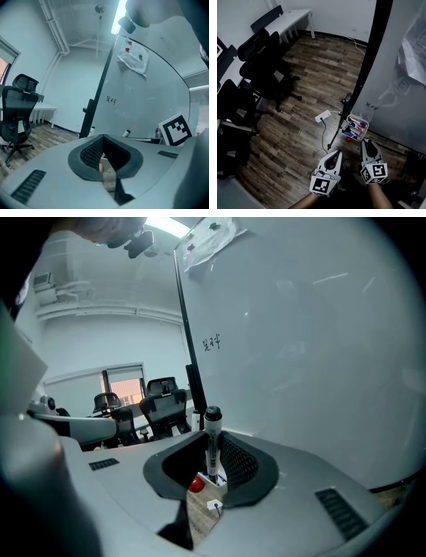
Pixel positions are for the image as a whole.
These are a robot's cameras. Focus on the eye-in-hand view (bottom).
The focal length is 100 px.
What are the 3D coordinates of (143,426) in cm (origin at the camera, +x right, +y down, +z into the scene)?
(-94.0, 57.0, 114.8)

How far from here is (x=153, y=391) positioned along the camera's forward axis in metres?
0.893

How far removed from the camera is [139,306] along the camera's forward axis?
141.2cm

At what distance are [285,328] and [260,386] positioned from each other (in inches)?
3.50

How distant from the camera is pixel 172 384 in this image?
1.027 metres

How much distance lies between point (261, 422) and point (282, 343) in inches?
5.06

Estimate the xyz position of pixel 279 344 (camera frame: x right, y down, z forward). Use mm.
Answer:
(89, -54, 115)

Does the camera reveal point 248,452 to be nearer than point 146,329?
Yes

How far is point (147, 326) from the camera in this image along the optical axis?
187.5 cm

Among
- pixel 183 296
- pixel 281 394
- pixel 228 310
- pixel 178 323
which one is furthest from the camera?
pixel 178 323

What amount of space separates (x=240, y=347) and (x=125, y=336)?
8.178 ft

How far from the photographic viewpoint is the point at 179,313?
2.121m

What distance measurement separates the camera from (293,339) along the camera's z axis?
10.1 centimetres

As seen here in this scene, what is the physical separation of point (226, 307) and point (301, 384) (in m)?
0.172

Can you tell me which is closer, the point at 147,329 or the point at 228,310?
the point at 228,310

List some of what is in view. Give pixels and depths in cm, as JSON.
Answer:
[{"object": "upright whiteboard marker", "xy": [213, 440], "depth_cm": 9.4}]

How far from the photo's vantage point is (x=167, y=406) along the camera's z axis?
97.0 centimetres

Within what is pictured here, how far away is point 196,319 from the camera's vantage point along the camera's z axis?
0.686 ft
